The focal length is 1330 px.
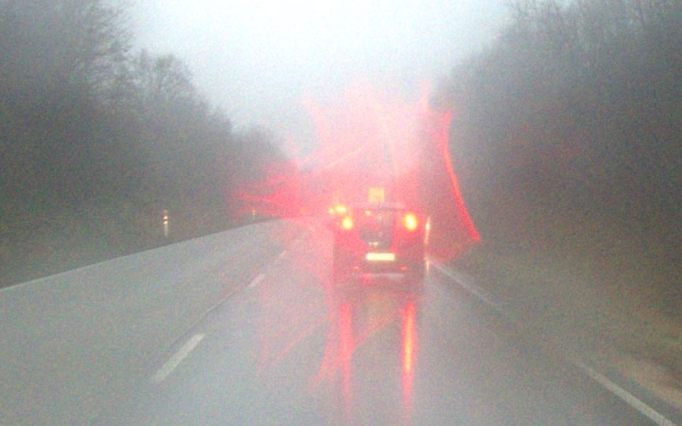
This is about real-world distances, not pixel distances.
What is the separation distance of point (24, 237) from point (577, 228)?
49.4ft

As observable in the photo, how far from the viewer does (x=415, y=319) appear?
23597 mm

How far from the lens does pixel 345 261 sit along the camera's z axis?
2349cm

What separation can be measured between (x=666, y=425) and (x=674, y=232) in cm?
1932

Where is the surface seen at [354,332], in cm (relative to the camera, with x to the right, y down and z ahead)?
(23, 201, 2348)

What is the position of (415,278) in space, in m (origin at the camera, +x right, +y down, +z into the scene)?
(1.33, 1.10, 23.51)

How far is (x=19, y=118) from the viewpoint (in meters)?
41.2

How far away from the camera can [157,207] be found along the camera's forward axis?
1845 inches

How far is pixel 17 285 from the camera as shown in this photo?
2261 cm

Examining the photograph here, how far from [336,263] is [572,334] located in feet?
27.2

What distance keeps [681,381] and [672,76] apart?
63.0 feet

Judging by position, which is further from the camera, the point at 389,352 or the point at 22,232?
the point at 22,232

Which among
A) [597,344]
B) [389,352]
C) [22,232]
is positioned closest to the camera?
[597,344]

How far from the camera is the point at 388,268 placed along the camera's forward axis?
76.9ft

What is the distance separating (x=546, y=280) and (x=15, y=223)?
1828 centimetres

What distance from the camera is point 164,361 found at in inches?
490

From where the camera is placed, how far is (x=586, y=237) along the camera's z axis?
33543 millimetres

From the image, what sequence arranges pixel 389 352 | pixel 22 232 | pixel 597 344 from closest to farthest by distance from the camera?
pixel 597 344, pixel 389 352, pixel 22 232

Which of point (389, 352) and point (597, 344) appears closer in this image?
point (597, 344)

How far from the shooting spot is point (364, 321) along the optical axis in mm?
23399

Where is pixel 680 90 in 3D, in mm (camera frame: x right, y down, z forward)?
(7675, -2652, 29764)

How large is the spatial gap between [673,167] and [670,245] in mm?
2392
